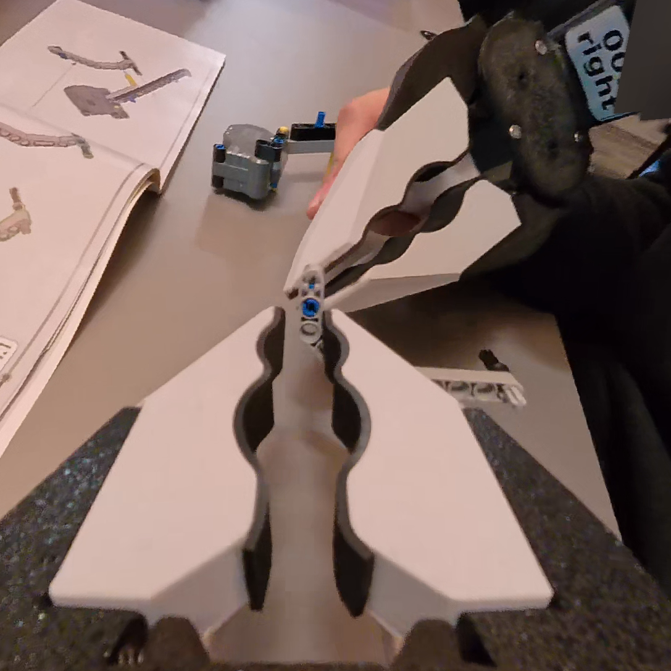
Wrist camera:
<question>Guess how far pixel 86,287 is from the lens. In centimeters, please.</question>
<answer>21.6</answer>
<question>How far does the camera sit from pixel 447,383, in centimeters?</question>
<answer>15.8</answer>
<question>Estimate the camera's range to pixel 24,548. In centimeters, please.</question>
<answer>6.5</answer>
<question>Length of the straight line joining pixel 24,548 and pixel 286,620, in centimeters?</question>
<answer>13.0</answer>
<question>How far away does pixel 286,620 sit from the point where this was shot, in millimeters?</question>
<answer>170</answer>
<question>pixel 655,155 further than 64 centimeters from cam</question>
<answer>yes</answer>
